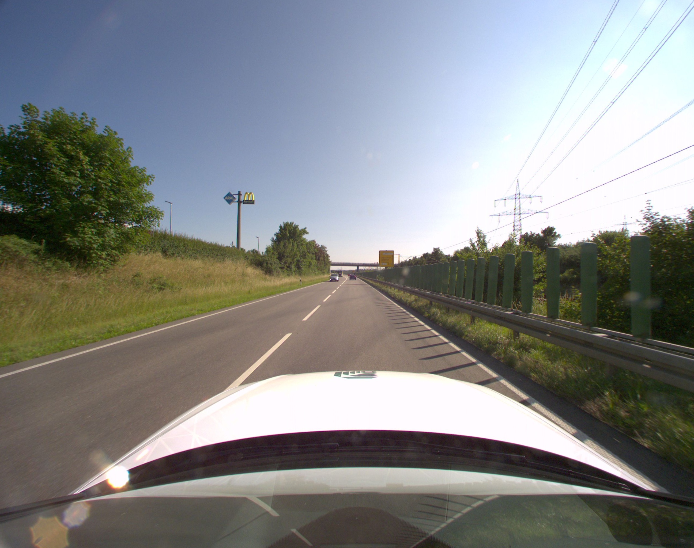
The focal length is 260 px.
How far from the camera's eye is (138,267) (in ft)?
46.6

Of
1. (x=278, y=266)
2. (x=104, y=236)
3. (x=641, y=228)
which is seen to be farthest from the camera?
(x=278, y=266)

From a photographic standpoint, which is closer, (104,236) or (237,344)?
(237,344)

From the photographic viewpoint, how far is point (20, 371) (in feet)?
13.6

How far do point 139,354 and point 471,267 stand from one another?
834 cm

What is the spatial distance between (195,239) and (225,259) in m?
4.40

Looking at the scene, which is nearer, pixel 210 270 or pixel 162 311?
pixel 162 311

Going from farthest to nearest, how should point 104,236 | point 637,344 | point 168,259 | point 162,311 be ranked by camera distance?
point 168,259 → point 104,236 → point 162,311 → point 637,344

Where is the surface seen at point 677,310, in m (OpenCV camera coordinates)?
(5.25, 0.60, 4.19)

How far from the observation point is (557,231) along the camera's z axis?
51.7 m

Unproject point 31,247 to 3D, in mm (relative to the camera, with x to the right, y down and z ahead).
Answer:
(-11385, -885, 9219)

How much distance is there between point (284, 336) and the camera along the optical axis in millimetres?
6323

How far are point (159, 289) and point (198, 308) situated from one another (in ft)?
14.0

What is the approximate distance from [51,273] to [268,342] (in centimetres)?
1000

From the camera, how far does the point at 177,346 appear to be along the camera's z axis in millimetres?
5565

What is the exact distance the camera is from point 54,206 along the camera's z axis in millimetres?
10418

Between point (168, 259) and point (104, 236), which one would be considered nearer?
point (104, 236)

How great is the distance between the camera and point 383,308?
1134cm

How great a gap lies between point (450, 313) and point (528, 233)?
202 feet

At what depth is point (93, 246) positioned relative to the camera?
10.8 m

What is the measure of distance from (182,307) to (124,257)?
23.3ft

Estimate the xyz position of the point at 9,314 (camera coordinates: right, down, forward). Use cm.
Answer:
(-943, 114, 716)

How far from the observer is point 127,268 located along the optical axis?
523 inches
